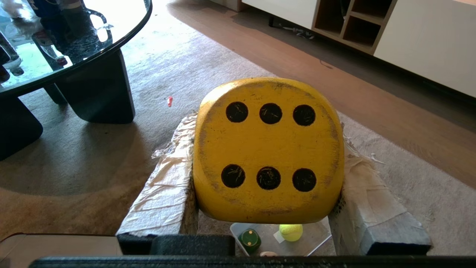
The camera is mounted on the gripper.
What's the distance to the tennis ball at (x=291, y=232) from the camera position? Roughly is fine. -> 67 centimeters.
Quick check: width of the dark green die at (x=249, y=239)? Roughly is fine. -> 5 centimeters.
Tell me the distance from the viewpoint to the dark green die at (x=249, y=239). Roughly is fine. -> 66 centimeters.
